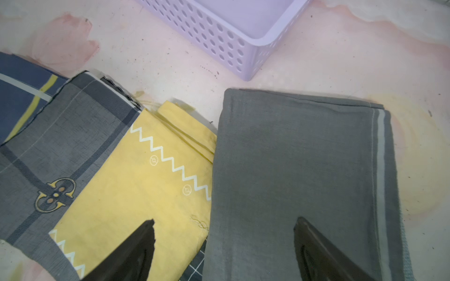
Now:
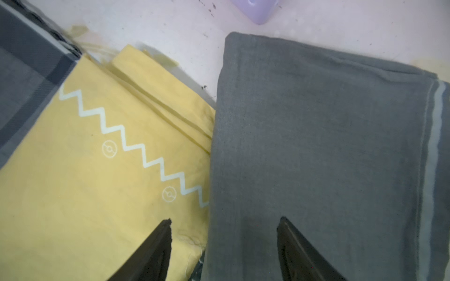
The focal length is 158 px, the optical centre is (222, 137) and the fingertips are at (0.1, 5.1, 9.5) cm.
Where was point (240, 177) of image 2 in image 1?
[230, 177]
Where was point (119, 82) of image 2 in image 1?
[161, 122]
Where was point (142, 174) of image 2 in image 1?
[171, 176]
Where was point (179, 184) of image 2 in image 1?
[193, 183]
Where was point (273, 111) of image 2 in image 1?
[254, 135]
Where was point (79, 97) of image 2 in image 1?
[140, 131]
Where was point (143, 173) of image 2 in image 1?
[172, 175]
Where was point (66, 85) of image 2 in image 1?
[134, 125]
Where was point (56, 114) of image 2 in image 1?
[127, 141]
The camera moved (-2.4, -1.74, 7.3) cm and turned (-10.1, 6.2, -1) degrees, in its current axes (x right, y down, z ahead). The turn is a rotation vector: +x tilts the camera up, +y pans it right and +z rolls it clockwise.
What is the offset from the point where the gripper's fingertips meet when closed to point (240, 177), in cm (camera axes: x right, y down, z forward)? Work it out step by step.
Match in image 1: (230, 177)
Lens distortion: small
Without the rotation = (230, 177) rotated by (10.1, -6.2, 1) degrees = (212, 148)
Shift in y = 148 - 177 = -29 px
Pixels from centre = 148 - 137 = 11 px
Depth = (focal length * move down - pixels from centre * move ahead) / shift = (158 * (-1.74) - 11 * 7.3) / (-29) = (-274.92 - 80.3) / (-29) = -355.22 / (-29) = 12.2 cm
Right of the camera ~ 1.4 cm
Down from the camera ~ 2.8 cm
From the fingertips = (right, down, depth) - fingertips = (1.4, 2.8, 12.2) - (0.1, 5.1, 9.5) = (1.3, -2.3, 2.7) cm
If I closed now, would that point be between the fingertips? no
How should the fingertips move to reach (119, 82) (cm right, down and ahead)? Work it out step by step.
Match in image 1: (161, 122)
Lens distortion: small
Without the rotation = (161, 122) rotated by (10.1, -6.2, 1) degrees = (138, 90)
Shift in x = 138 - 119 = 19 px
Pixels from centre = 138 - 222 = -84 px
Depth = (focal length * move right - pixels from centre * move ahead) / shift = (158 * (-2.4) - (-84) * 7.3) / 19 = (-379.2 - (-613.2)) / 19 = 234 / 19 = 12.3 cm
Right of the camera ~ -8.1 cm
Down from the camera ~ -4.1 cm
From the fingertips = (right, down, depth) - fingertips = (-8.1, -4.1, 12.3) - (0.1, 5.1, 9.5) = (-8.2, -9.2, 2.8) cm
If I closed now, would that point be between the fingertips? no
